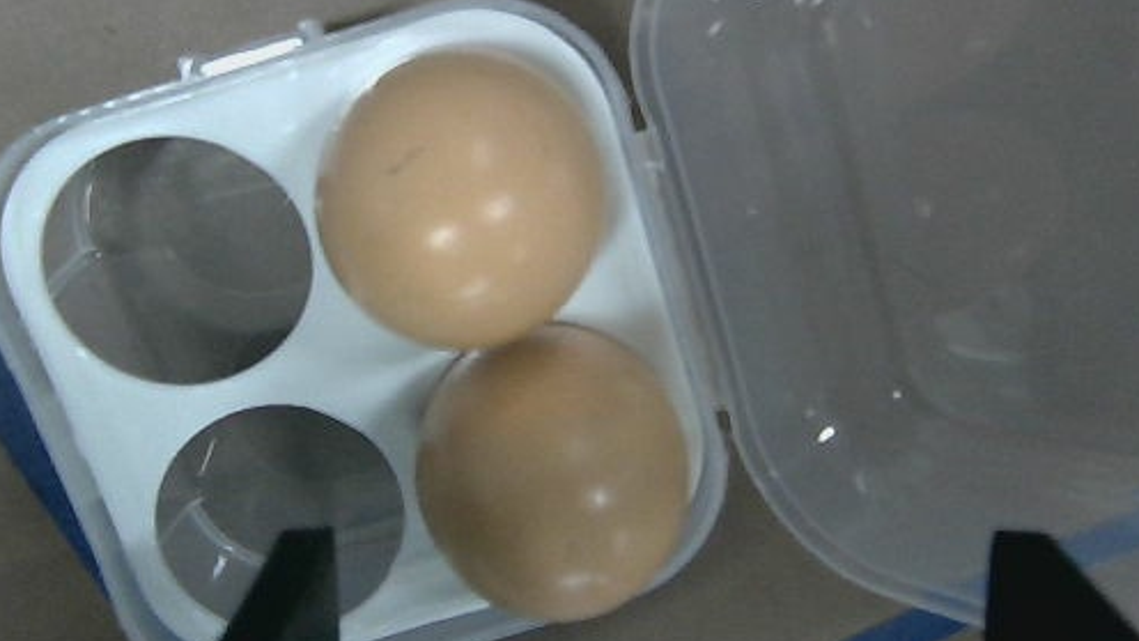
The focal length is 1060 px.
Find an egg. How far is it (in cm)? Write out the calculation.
Location: (552, 456)
Edge pixels: (428, 523), (681, 431)
Span in pixels = √((681 - 428)² + (523 - 431)²) = 269 px
Actual span ≈ 3.9 cm
Depth = focal length × actual span / span in pixels = 1060 × 3.9 / 269 = 15.4 cm
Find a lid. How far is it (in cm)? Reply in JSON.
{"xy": [961, 93], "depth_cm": 20.1}
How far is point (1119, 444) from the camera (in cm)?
21.9
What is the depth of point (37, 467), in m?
0.20
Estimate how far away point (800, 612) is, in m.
0.22
